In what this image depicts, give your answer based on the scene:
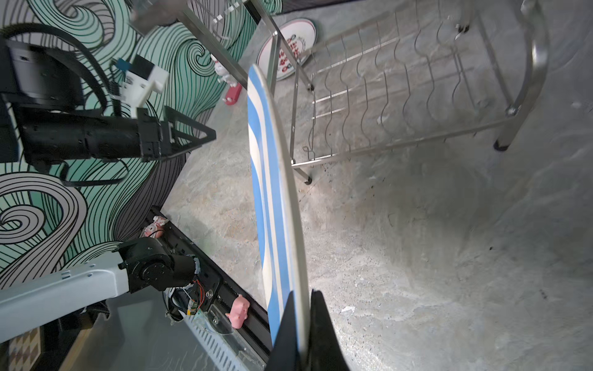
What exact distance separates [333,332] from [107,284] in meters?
0.444

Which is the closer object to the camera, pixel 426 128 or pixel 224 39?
pixel 426 128

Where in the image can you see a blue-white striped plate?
(272, 192)

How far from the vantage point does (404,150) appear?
0.360 meters

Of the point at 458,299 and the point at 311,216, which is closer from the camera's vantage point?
the point at 458,299

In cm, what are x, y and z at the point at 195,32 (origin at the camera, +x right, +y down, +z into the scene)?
(-12.1, -15.5, 22.9)

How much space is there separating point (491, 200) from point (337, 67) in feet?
1.286

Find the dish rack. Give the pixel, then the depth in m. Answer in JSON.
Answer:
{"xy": [536, 64], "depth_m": 0.197}

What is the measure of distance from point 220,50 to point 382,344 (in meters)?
0.421

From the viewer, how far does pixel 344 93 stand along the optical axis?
0.461 metres

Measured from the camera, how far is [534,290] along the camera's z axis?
24.0 centimetres

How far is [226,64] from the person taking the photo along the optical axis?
26.9 centimetres

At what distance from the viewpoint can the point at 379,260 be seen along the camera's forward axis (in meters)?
0.325

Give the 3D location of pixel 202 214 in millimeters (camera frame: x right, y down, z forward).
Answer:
(-271, 79, 551)

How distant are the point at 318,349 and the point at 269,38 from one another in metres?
0.792

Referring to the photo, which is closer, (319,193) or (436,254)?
(436,254)

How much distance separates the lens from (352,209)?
0.369 m

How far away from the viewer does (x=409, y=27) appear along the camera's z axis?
43.7cm

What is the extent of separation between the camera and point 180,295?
1.582ft
